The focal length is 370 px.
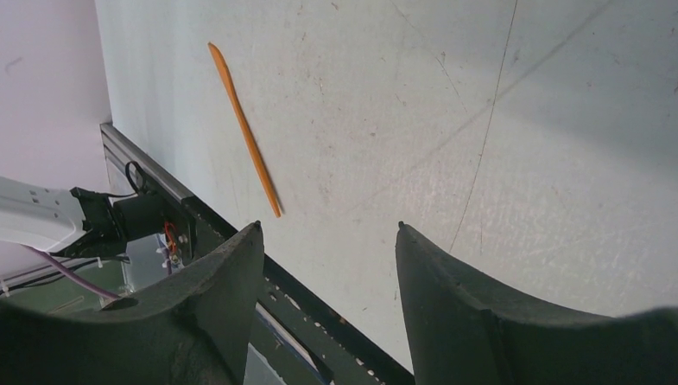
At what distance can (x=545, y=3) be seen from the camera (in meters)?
0.165

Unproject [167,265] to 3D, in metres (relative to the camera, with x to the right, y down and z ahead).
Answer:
(-0.284, 0.121, 0.614)

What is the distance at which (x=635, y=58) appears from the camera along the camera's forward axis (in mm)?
148

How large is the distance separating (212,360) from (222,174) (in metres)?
0.358

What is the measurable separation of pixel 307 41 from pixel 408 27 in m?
0.090

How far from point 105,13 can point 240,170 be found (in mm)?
406

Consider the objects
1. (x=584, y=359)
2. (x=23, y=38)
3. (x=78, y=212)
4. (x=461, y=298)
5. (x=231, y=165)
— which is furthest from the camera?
(x=23, y=38)

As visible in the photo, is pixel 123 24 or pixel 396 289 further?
pixel 123 24

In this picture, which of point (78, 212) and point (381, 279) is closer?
point (381, 279)

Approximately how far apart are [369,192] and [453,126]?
3.22 inches

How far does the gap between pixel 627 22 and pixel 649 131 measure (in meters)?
0.044

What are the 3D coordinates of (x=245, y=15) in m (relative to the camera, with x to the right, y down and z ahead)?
(-0.081, -0.154, 0.319)

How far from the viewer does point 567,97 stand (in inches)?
6.62

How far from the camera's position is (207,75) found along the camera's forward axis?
1.278ft

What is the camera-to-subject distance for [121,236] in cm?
50.6

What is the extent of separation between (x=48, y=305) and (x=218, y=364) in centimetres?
94.4

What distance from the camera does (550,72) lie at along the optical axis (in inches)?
6.70

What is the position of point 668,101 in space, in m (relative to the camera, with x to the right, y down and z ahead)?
(0.128, -0.035, 0.145)

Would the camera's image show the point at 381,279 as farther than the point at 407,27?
Yes

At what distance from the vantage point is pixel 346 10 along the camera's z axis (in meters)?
0.242

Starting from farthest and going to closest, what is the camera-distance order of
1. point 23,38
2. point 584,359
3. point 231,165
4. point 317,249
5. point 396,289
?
point 23,38, point 231,165, point 317,249, point 396,289, point 584,359

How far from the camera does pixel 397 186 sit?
249 mm

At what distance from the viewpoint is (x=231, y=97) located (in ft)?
1.180
